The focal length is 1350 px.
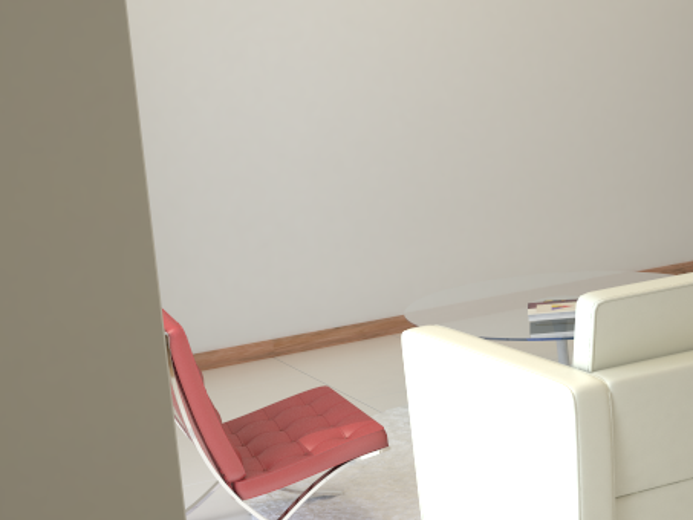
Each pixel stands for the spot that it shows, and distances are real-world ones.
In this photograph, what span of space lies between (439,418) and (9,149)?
284cm

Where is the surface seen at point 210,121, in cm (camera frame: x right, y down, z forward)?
(-73, -74, 718)

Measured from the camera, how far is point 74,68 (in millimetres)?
1145

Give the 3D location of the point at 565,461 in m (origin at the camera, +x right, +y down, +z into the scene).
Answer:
(0.51, 0.46, 3.23)

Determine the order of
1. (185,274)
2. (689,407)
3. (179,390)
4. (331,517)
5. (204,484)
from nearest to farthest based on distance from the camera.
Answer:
(689,407) < (179,390) < (331,517) < (204,484) < (185,274)

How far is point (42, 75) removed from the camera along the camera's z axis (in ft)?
3.73

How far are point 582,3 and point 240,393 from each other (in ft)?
10.3

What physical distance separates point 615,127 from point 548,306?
2.82 m

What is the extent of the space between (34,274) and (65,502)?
0.64 ft

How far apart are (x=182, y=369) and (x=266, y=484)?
17.2 inches

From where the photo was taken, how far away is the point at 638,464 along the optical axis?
327 centimetres

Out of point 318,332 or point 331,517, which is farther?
point 318,332

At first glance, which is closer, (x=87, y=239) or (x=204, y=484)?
(x=87, y=239)

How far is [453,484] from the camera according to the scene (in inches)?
152

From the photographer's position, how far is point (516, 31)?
25.6ft

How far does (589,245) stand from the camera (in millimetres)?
8113

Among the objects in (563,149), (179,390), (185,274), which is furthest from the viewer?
(563,149)

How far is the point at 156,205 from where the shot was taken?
7124 mm

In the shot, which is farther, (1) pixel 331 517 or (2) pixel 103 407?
(1) pixel 331 517

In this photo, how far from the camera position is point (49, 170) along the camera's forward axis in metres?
1.15

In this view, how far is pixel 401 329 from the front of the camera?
7.70 m

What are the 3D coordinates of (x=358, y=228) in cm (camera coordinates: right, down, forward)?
(7, -18, 756)

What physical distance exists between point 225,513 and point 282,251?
2.65m
